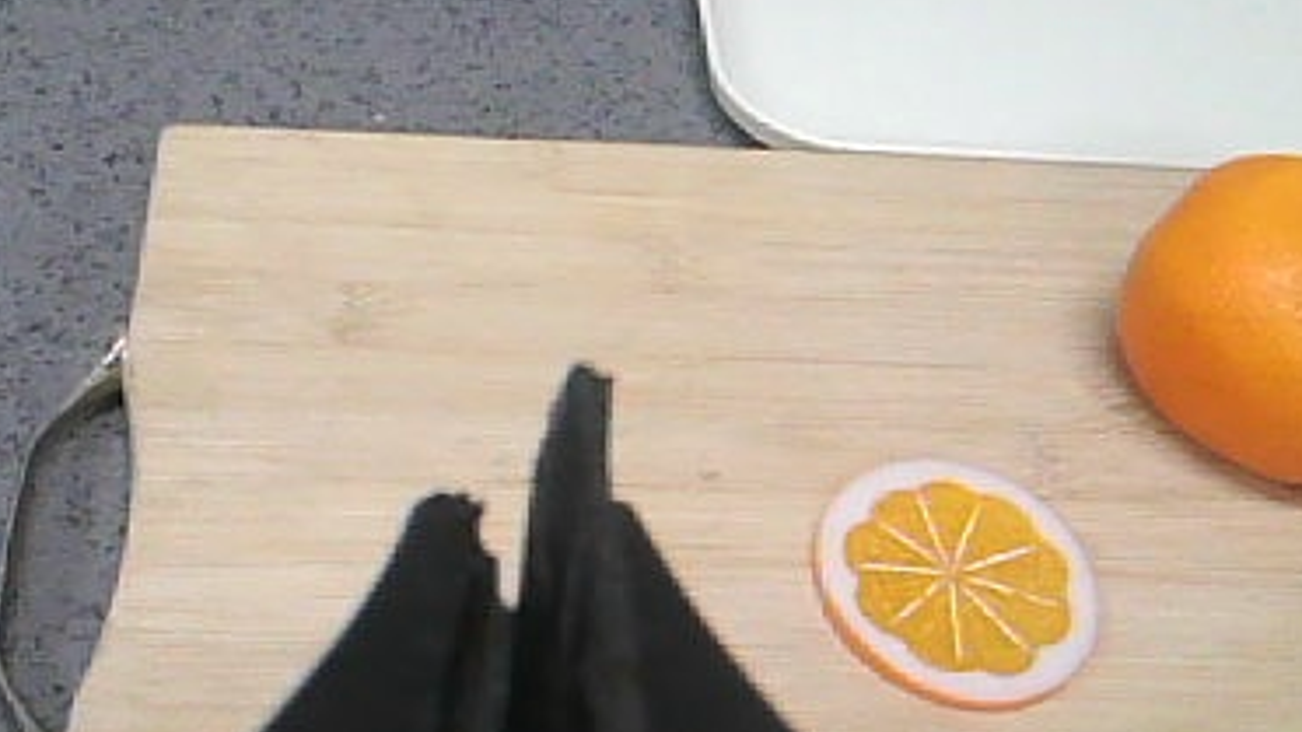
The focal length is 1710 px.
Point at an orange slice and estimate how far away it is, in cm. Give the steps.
Location: (953, 579)
Edges: (820, 583), (1093, 583)
Apparent size = 1093 - 820 = 273 px
Physical size: about 5.8 cm
Distance from the camera = focal length * physical size / apparent size = 1710 * 5.8 / 273 = 36.3 cm
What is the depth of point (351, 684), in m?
0.090
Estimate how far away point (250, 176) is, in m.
0.409
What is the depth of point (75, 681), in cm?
32.8
